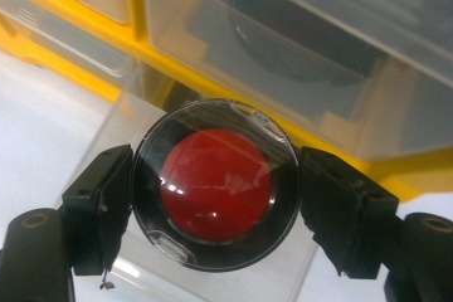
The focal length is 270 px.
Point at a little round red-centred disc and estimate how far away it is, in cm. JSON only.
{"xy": [215, 173], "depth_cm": 8.5}
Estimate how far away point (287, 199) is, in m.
0.088
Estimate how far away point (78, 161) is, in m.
0.227
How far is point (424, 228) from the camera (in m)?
0.062
